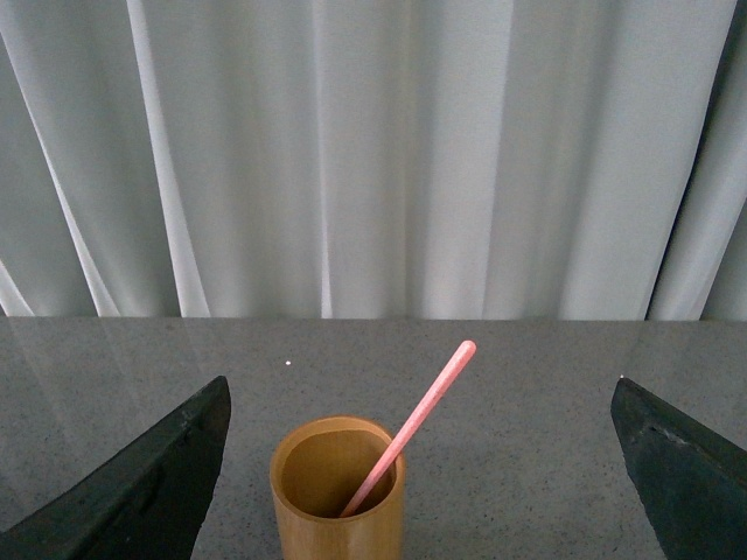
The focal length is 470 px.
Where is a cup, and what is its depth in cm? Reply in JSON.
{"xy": [325, 457], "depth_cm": 31.6}
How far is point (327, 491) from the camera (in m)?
0.327
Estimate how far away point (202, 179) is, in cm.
55.6
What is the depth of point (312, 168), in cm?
57.6
